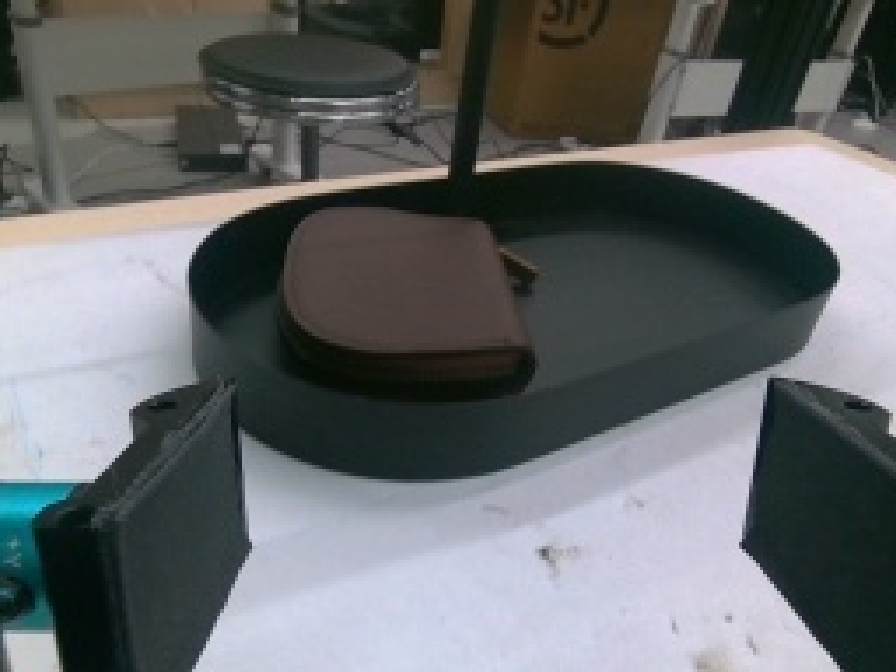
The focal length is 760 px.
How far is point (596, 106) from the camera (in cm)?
249.3
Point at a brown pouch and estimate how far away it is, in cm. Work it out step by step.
Location: (400, 320)
Endpoints: (280, 286), (520, 314)
Span in pixels = √((520 − 280)² + (314 − 286)²) = 242 px
Actual span ≈ 8.4 cm
Depth = focal length × actual span / span in pixels = 760 × 8.4 / 242 = 26.4 cm
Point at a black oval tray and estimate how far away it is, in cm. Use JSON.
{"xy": [673, 302], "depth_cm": 35.5}
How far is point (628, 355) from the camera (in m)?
0.31
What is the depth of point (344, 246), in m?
0.29
